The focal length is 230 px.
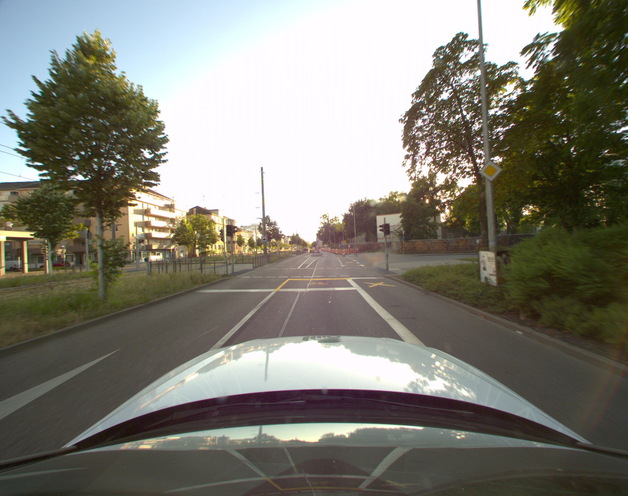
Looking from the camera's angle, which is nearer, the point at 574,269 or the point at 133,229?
the point at 574,269

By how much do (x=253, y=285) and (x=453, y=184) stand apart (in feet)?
31.5

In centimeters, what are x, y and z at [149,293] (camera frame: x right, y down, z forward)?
(-528, 145, 735)

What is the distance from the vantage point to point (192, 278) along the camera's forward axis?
10864mm

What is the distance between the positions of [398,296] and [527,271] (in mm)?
3252

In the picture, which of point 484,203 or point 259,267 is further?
point 259,267

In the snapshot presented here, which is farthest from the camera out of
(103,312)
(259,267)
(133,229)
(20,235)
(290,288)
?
(133,229)

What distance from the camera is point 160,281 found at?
948cm

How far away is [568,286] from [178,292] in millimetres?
9824

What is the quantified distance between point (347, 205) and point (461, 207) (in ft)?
229

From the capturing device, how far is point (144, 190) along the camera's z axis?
7635 millimetres

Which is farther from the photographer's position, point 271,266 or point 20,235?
point 20,235

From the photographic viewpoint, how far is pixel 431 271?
909cm

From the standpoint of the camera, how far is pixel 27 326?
4336mm

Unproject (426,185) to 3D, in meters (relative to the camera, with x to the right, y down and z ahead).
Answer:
(4.35, -2.41, 9.45)

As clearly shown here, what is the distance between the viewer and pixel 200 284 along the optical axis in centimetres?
976

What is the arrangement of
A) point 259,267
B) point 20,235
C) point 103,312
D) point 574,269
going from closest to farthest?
point 574,269, point 103,312, point 259,267, point 20,235

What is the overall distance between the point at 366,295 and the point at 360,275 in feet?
19.2

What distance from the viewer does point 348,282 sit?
1047cm

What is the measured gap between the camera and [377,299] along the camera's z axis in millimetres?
6820

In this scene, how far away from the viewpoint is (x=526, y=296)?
456 centimetres

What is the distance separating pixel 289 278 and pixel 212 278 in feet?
12.2

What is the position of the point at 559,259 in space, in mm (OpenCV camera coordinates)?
(4169, 227, 4060)
